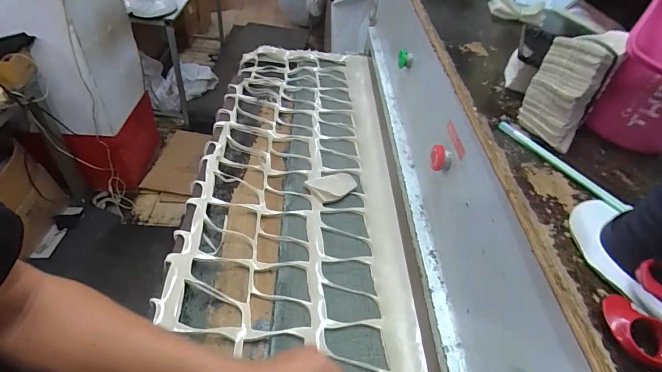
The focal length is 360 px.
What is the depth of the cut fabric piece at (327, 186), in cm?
76.0
